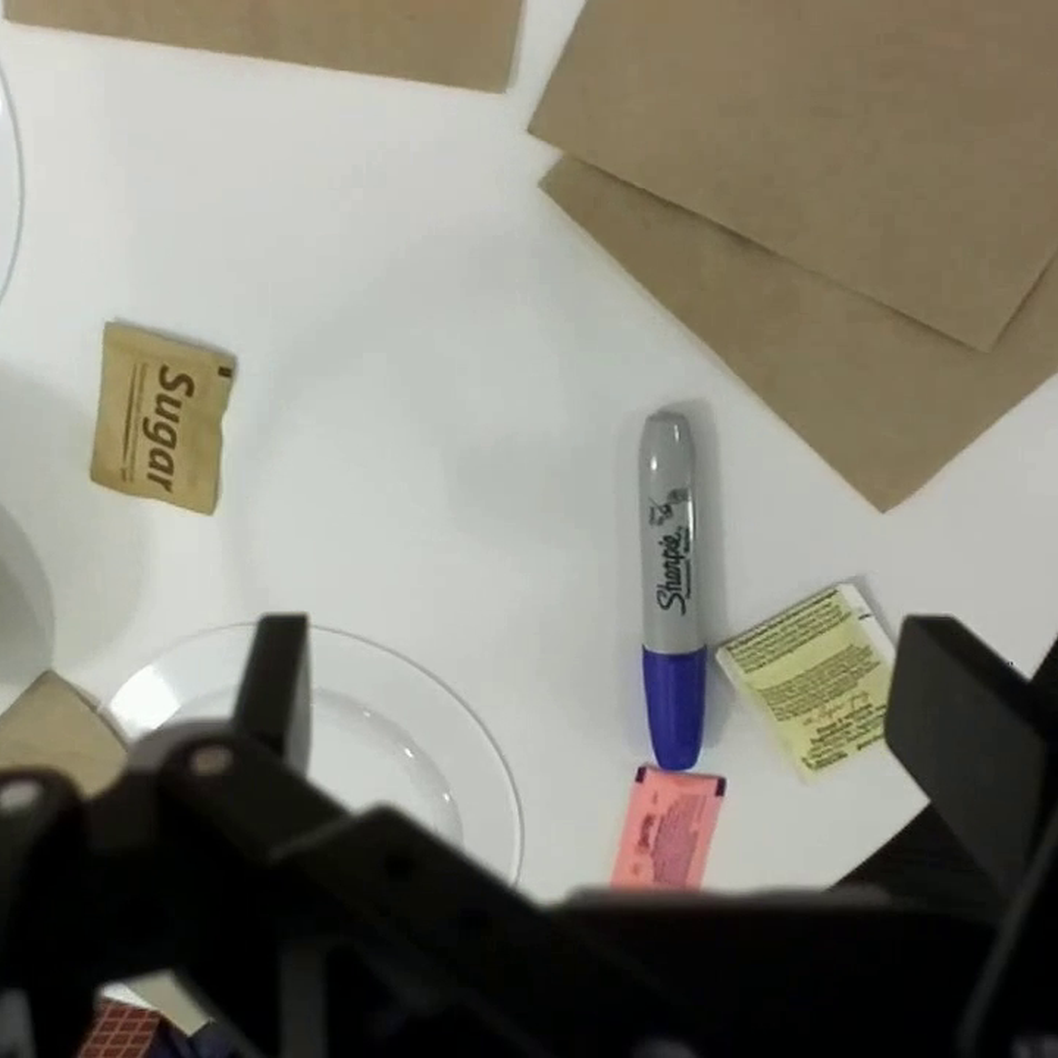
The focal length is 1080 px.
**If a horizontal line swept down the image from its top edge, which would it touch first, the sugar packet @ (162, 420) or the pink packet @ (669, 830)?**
The sugar packet

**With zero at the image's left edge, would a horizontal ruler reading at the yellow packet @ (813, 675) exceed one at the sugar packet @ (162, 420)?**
Yes

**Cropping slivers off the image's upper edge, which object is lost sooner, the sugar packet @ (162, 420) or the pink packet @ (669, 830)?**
The sugar packet

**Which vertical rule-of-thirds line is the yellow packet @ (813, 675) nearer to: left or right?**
Right

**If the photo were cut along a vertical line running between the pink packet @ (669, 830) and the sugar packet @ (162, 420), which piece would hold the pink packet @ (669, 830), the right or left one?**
Right

